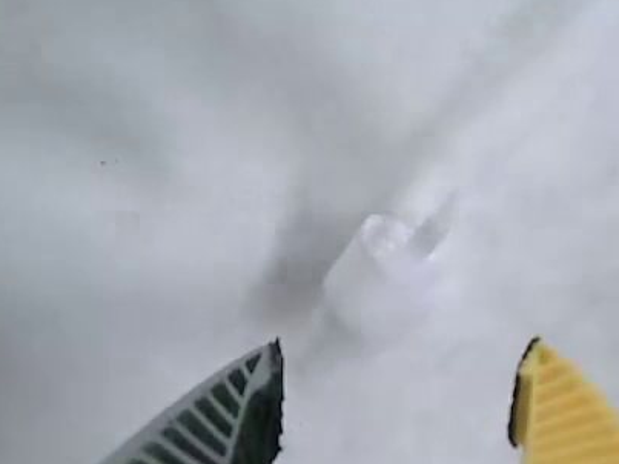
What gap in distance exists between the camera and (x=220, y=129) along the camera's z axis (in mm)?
143

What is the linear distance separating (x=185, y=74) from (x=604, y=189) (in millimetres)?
93

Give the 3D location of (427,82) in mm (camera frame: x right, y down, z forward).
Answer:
(24, -30, 140)

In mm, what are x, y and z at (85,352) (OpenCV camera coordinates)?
(-54, 29, 170)

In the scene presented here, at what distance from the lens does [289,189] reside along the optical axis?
150 mm

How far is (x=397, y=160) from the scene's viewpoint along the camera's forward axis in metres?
0.15

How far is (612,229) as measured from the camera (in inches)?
6.17

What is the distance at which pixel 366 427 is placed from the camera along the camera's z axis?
0.608 ft

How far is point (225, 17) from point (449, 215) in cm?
6.3

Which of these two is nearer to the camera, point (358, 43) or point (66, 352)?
point (358, 43)

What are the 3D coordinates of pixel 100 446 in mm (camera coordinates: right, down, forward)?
(-56, 57, 186)

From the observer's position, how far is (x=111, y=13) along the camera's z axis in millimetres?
132

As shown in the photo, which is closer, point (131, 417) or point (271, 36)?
point (271, 36)

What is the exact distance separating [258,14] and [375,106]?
29 millimetres

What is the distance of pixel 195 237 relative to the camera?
15.5cm

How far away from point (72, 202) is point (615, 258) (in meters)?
0.12

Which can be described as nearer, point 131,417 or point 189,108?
point 189,108

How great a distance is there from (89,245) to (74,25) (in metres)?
0.05

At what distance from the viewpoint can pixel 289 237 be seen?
0.16m

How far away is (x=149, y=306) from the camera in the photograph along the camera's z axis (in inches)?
6.45

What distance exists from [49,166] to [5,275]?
3.0 cm
